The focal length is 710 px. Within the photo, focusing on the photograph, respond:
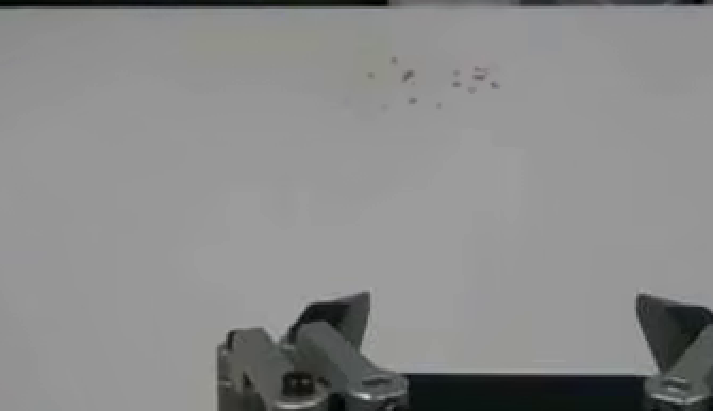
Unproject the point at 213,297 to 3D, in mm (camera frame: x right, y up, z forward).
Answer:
(-68, -44, 368)

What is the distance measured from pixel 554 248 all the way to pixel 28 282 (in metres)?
0.27

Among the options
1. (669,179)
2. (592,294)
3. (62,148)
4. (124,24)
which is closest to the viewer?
(592,294)

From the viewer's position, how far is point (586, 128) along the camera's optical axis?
0.45 metres

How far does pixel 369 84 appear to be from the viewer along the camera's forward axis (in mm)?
544

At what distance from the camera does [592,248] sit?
1.177ft

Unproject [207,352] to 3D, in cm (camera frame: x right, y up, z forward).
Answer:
(-6.5, -6.5, 33.9)

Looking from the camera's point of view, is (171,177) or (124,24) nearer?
(171,177)

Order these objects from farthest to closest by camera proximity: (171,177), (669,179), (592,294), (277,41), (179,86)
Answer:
(277,41) > (179,86) > (171,177) > (669,179) > (592,294)

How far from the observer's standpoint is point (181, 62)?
1.995ft

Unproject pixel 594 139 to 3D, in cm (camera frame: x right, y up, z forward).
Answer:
(15.6, 4.3, 44.3)

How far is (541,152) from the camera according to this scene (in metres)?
0.44

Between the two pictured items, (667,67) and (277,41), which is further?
(277,41)

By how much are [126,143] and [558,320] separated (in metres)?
0.32

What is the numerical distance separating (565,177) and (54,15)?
21.59 inches

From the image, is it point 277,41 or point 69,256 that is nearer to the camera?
point 69,256

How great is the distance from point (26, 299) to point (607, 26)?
0.48m

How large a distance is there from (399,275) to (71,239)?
0.19 metres

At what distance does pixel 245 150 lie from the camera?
0.48 metres

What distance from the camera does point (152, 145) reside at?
501 millimetres

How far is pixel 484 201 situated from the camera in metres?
0.40

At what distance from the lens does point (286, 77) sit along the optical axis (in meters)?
0.57

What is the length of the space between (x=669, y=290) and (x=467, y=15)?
38.1cm
